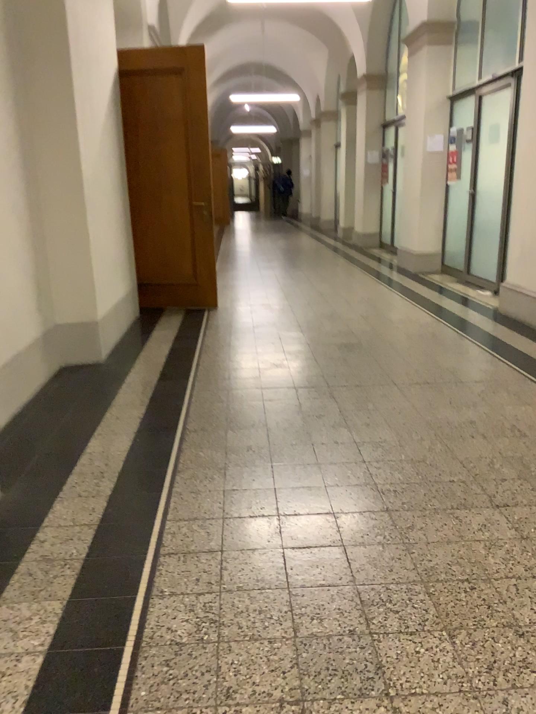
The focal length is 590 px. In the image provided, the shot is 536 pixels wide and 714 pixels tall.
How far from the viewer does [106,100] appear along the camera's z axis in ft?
14.9

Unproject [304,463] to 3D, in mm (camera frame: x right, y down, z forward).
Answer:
(159, 483, 2508)

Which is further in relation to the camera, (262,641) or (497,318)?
(497,318)

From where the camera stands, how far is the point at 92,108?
166 inches

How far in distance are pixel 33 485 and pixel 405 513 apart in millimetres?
1435

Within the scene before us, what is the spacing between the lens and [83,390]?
135 inches

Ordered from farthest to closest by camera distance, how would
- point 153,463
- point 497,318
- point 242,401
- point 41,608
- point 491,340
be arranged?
1. point 497,318
2. point 491,340
3. point 242,401
4. point 153,463
5. point 41,608

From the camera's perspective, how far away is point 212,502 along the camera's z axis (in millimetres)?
2213

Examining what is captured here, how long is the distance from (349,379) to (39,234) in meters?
2.10

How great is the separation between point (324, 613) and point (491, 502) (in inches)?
34.6

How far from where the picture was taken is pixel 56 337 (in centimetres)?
379

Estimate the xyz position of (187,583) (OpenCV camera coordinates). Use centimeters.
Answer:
(-24, 69, 175)

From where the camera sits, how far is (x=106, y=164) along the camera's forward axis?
461 cm

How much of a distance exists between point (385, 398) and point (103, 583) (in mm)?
1870

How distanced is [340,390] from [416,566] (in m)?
1.58

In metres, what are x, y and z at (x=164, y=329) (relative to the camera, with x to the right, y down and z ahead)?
(-0.83, -0.16, 4.81)

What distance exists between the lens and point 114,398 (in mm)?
3281

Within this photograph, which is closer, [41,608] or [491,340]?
[41,608]

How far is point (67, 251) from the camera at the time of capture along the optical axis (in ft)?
12.5

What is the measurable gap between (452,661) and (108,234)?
3972 mm

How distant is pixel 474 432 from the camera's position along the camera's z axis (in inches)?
109

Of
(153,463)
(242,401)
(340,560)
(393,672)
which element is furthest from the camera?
(242,401)

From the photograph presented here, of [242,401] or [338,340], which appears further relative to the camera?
[338,340]
